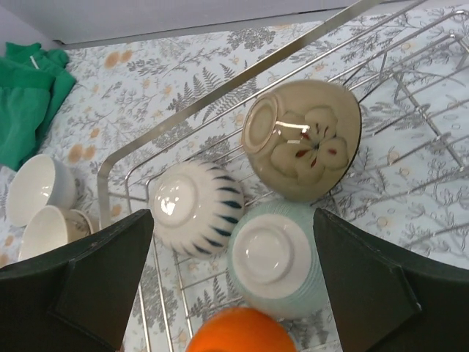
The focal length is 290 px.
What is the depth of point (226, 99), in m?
0.412
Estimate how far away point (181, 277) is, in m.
0.355
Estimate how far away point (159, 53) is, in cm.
51.2
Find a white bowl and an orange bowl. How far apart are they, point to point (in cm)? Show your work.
White bowl: pixel (42, 182), depth: about 49.0 cm
Orange bowl: pixel (239, 329), depth: about 24.3 cm
Offset across the image: about 35.6 cm
Depth offset = 49.0 - 24.3 = 24.7 cm
Total distance = sqrt(offset across the image^2 + depth offset^2) = sqrt(35.6^2 + 24.7^2) = 43.3 cm
